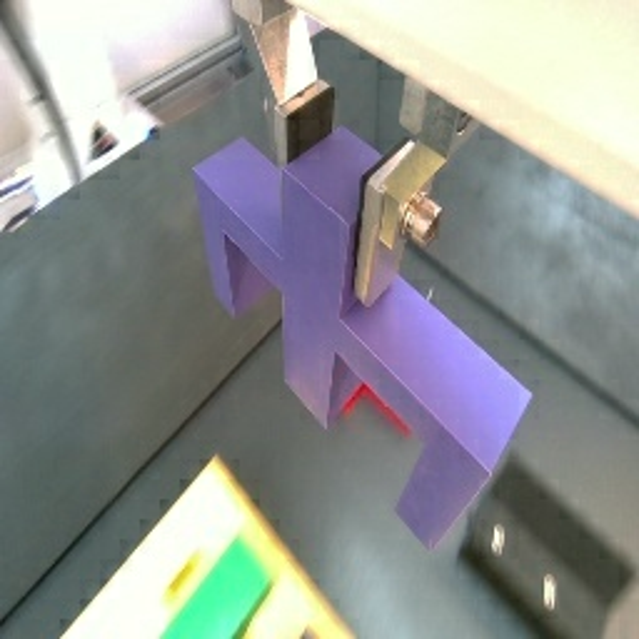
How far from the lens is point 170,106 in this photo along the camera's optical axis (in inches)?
32.19

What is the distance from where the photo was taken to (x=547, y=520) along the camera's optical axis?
1.199 feet

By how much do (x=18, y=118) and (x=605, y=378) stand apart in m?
0.92

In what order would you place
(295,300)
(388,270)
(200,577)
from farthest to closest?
(200,577), (295,300), (388,270)

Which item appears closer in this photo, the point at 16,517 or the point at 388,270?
the point at 388,270

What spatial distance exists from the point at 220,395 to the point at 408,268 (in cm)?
28.4

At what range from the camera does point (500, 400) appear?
0.14 m

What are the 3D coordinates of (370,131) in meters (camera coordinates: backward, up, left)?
(-0.584, 0.215, -0.088)

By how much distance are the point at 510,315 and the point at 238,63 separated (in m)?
0.75

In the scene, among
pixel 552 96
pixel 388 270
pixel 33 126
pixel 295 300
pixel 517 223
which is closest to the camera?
pixel 552 96

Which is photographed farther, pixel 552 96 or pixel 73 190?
pixel 73 190

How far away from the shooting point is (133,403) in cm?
39.2

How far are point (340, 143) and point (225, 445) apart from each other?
0.33 meters

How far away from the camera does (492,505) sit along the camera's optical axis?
0.39 m

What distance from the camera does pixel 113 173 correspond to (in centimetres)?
37.9

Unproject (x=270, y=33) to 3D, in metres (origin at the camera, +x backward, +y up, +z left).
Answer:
(-0.123, 0.069, 0.013)

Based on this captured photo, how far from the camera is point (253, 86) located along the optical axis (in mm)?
467

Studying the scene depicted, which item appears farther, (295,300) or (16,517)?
(16,517)

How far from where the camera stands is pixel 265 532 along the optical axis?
32.7 centimetres

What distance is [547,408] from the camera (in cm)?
44.6

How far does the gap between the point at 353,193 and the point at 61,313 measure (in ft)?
1.08

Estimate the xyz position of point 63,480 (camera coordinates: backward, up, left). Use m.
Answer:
(-0.358, -0.110, 0.230)

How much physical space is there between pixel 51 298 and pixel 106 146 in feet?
0.64
